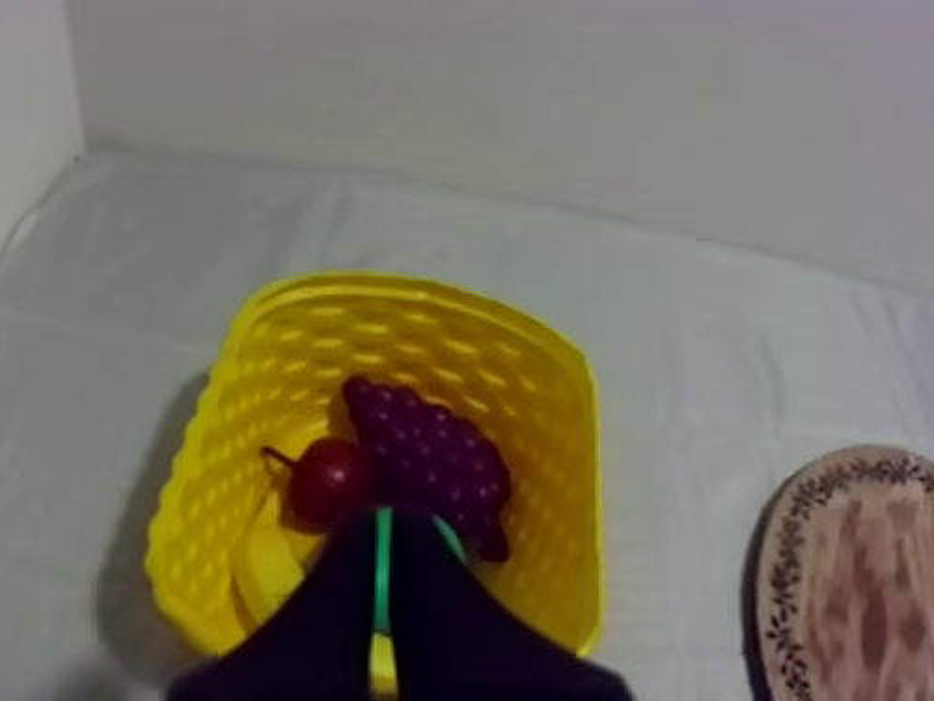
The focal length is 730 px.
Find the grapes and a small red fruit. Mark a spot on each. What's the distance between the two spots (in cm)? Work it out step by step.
Grapes: at (427, 455), depth ≈ 39.9 cm
Small red fruit: at (330, 476), depth ≈ 38.8 cm
Gap in the image plane ≈ 5.4 cm
Depth gap = 39.9 − 38.8 = 1.1 cm
Distance = √(gap in the image plane² + depth gap²) = √(5.4² + 1.1²) = 5.5 cm
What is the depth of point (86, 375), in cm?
48.3
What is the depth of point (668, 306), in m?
0.560
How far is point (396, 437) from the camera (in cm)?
40.3
